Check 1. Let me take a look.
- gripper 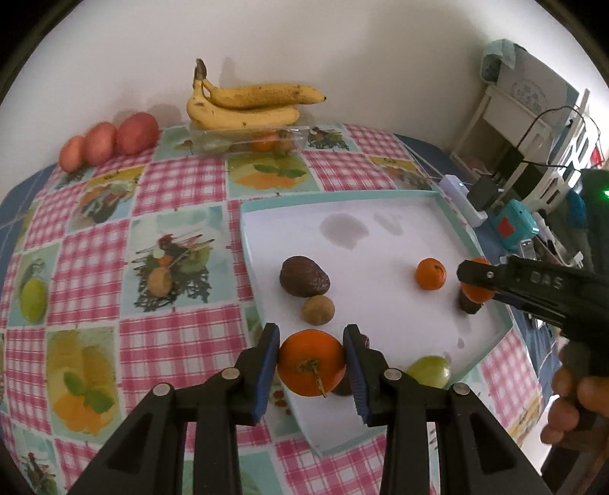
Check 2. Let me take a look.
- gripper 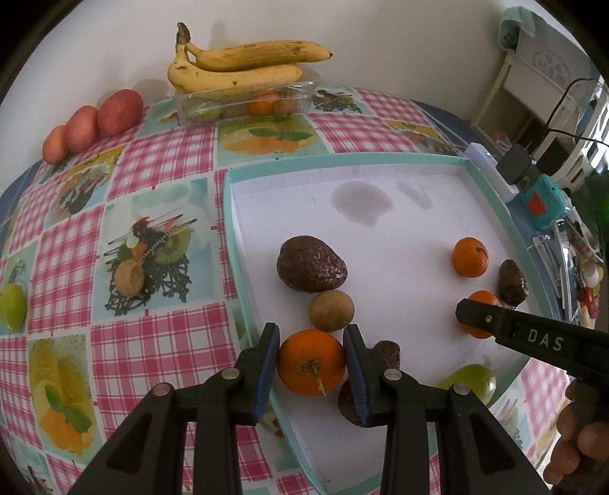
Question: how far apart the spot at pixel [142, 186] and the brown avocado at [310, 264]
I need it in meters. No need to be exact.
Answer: 0.18

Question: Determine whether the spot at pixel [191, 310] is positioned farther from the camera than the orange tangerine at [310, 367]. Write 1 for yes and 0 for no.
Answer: 1

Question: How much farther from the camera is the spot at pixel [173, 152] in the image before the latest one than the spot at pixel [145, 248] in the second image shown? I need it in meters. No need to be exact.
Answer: 0.13

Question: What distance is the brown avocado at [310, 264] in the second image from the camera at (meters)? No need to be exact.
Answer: 0.13

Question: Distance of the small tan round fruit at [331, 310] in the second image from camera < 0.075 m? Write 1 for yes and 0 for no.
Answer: 0

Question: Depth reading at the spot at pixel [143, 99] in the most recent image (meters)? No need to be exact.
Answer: 0.24

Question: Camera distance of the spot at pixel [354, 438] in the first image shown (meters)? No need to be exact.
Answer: 0.13

